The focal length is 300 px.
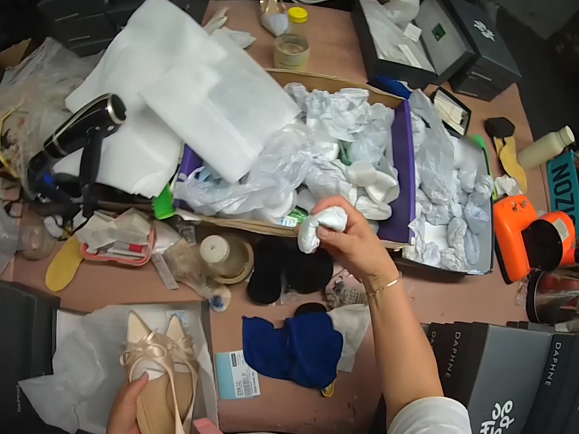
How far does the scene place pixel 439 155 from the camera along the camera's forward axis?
558 mm

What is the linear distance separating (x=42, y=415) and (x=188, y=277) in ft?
1.604

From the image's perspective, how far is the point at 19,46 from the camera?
35.66 inches

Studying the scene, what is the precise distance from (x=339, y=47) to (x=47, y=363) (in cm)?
112.0

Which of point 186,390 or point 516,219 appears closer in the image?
point 186,390

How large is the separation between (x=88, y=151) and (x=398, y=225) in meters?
0.562

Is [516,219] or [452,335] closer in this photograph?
[452,335]

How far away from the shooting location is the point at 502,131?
734mm

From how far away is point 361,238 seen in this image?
1.235 ft

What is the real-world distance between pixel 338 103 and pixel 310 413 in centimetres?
61.4

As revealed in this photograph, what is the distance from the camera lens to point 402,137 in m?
0.546

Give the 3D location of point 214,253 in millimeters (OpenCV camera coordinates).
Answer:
(-102, 50, 398)

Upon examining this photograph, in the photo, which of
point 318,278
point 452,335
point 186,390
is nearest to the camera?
point 452,335

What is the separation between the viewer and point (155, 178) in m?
0.444

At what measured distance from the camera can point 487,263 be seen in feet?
1.839

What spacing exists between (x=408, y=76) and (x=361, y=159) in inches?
14.35

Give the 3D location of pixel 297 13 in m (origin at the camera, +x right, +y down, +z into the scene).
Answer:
(0.038, -0.429, 0.520)

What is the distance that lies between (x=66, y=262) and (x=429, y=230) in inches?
33.13

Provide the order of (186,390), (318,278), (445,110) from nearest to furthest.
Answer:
(186,390), (318,278), (445,110)

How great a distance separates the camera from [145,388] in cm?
37.2

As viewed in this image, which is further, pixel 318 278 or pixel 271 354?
pixel 318 278

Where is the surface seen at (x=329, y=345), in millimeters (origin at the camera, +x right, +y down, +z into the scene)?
(80, 235, 514)

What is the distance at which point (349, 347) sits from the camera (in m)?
0.537
